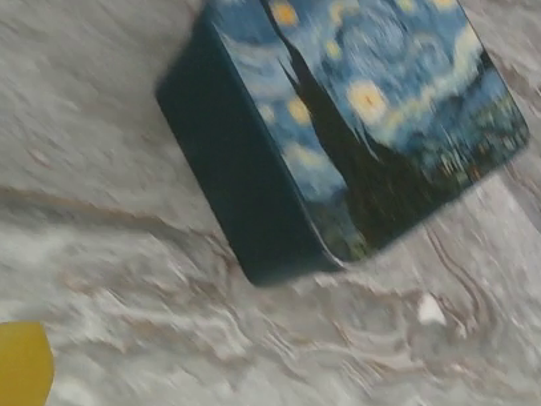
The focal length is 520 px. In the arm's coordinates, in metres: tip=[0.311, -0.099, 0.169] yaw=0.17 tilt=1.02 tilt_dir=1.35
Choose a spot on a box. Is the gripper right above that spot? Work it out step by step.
Box: pixel (348, 120)
Spot straight below the gripper: (108, 386)
Gap right in the picture ≈ 0.070 m
Gap up in the picture ≈ 0.108 m
Picture right, in the arm's axes = (cos(yaw), sin(yaw)) = (cos(0.17), sin(0.17)) = (0.986, 0.169)
Picture up, in the arm's axes = (-sin(yaw), cos(yaw)) = (-0.169, 0.986)
Move = gap right × picture right + gap up × picture up = 0.070 × (0.986, 0.169) + 0.108 × (-0.169, 0.986) = (0.051, 0.118) m
New position = tip + move = (0.311, -0.099) + (0.051, 0.118) = (0.362, 0.019) m
Distance to move = √(0.051² + 0.118²) = 0.129 m
Lined up (within 0.02 m)? 0.129 ≥ 0.02, so no
